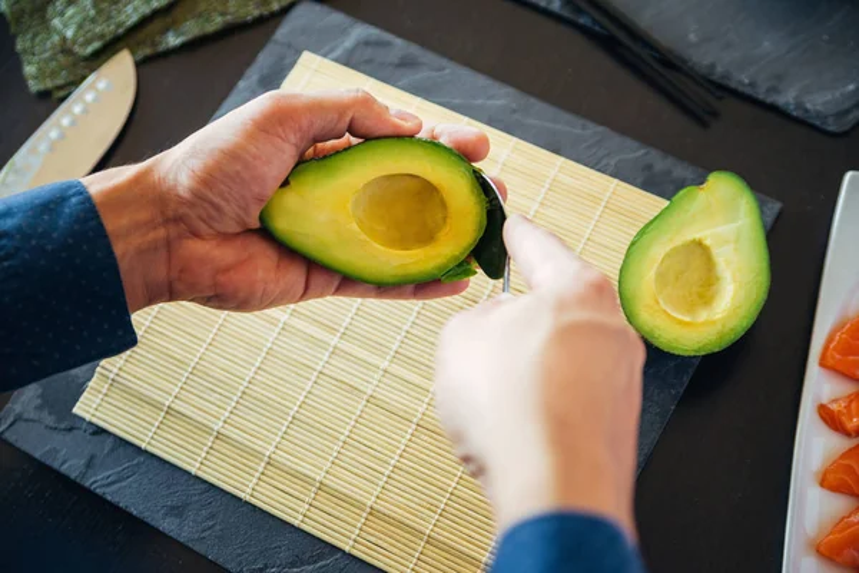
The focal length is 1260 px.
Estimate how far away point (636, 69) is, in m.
0.757
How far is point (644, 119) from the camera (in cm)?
74.8
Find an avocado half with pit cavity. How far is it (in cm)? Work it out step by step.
Location: (387, 212)
Edge pixels: (267, 206), (493, 218)
Size in the image = sqrt((493 - 267)^2 + (218 - 206)^2) = 226 px
Actual size: about 10.5 cm
Distance = focal length * actual size / size in the image = 1260 * 10.5 / 226 = 58.5 cm
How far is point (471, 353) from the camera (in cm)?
49.8
